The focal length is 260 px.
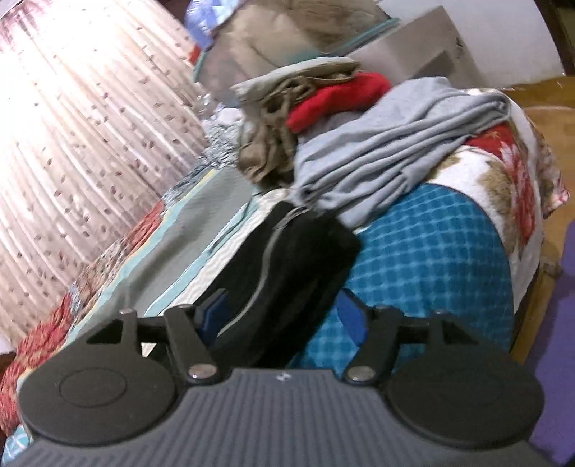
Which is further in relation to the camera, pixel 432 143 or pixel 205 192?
pixel 205 192

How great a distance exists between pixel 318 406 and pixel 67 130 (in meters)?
1.736

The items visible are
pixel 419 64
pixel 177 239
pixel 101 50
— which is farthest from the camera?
pixel 101 50

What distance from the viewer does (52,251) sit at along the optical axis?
1.130 meters

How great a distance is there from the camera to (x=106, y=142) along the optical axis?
1226 millimetres

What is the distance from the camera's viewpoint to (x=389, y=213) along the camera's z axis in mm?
223

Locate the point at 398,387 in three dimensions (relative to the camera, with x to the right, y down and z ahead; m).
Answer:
(0.026, 0.034, 0.048)

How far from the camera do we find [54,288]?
114.5 cm

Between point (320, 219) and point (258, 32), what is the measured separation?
666 millimetres

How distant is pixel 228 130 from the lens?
1.052 m

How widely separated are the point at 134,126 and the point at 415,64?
56.53 inches

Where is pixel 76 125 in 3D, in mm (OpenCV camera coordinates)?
(-1171, -608, 1120)

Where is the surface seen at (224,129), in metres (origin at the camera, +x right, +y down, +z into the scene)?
(-0.260, -0.467, 1.151)

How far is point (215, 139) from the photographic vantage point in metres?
1.165

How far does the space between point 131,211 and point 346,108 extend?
4.535 feet

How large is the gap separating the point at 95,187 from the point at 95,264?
46.8 centimetres

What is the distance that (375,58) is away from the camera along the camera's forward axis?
0.394 metres

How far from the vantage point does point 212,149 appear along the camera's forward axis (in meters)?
1.200

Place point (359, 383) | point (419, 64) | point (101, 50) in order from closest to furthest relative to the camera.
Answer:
point (359, 383) < point (419, 64) < point (101, 50)

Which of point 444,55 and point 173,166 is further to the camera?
point 173,166

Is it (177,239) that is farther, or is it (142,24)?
(142,24)

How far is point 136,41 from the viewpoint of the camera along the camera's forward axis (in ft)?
3.788

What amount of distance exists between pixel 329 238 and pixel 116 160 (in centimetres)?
149.3
